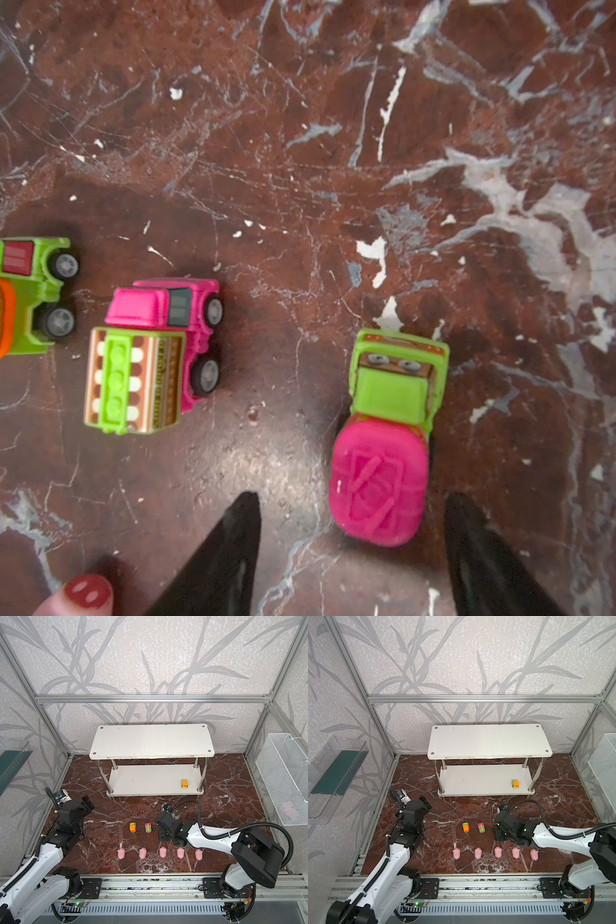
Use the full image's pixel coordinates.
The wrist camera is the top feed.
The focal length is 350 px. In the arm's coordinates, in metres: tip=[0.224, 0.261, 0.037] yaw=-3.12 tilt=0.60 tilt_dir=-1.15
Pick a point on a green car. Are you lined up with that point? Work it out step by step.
Green car: pixel (388, 427)
Spot straight below the gripper: (343, 509)
Offset right in the picture ≈ 0.012 m
Offset up in the picture ≈ 0.022 m
Picture right, in the arm's axes = (cos(yaw), sin(yaw)) = (cos(-3.12), sin(-3.12)) = (-1.000, -0.022)
Picture up, in the arm's axes = (-sin(yaw), cos(yaw)) = (0.022, -1.000)
Move = offset right × picture right + offset up × picture up = 0.012 × (-1.000, -0.022) + 0.022 × (0.022, -1.000) = (-0.012, -0.022) m
New position = tip + move = (0.224, 0.261) + (-0.012, -0.022) = (0.212, 0.239) m
Length of the move = √((-0.012)² + (-0.022)²) = 0.025 m
Lined up (within 0.02 m)? 0.025 ≥ 0.02, so no
